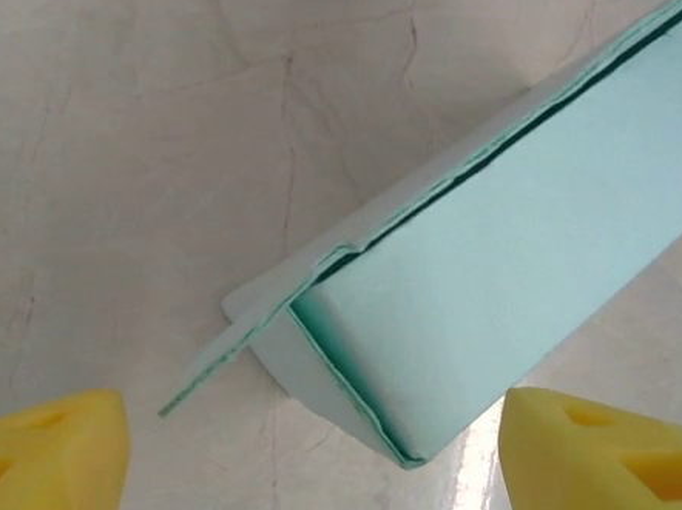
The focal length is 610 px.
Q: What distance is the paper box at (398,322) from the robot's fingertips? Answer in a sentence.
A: Measured from the fingertips, the paper box is 0.026 m away.
